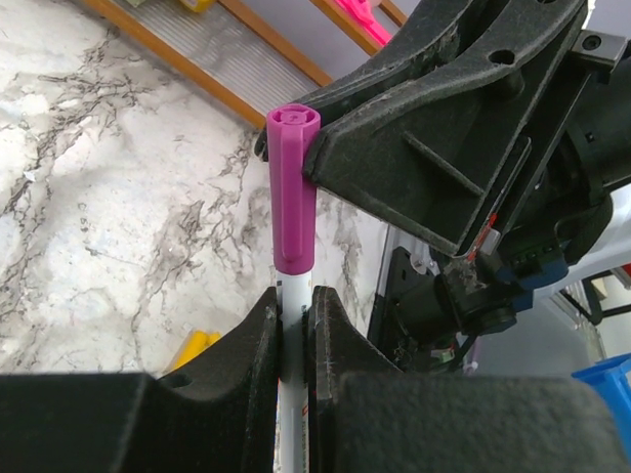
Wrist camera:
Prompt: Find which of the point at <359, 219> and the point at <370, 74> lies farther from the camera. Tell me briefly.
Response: the point at <359, 219>

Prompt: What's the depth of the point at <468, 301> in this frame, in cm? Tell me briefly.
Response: Its depth is about 40 cm.

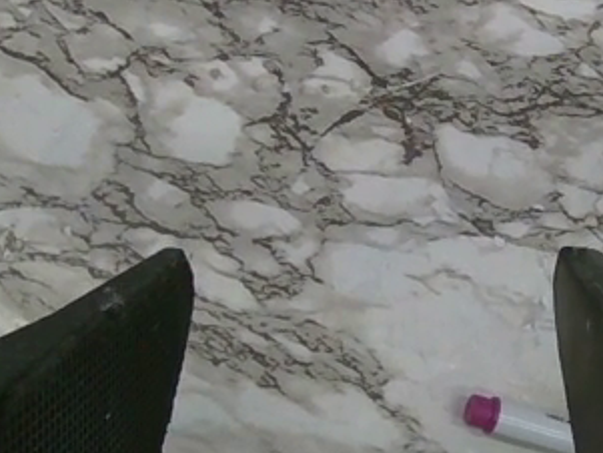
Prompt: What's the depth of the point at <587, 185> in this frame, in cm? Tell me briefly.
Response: Its depth is about 27 cm.

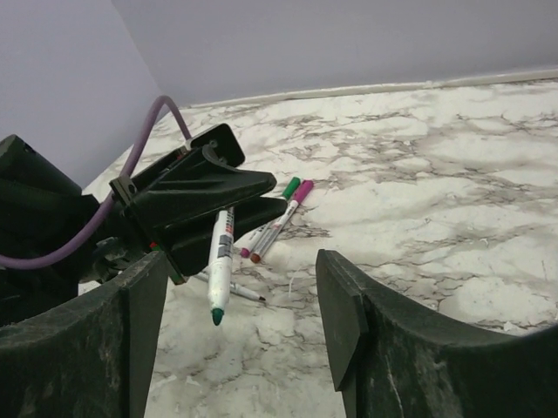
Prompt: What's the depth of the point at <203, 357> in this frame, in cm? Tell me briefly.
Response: Its depth is about 36 cm.

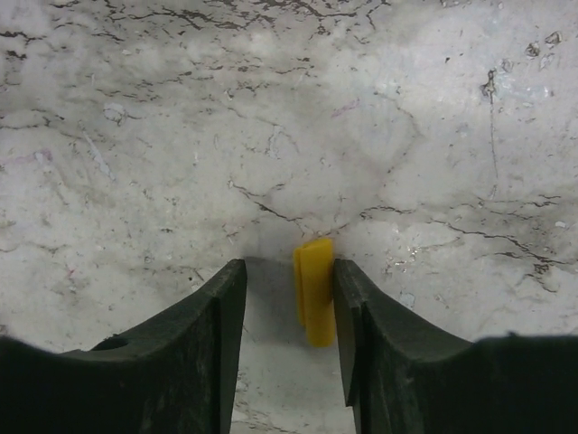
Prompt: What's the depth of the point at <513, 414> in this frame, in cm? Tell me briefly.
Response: Its depth is about 3 cm.

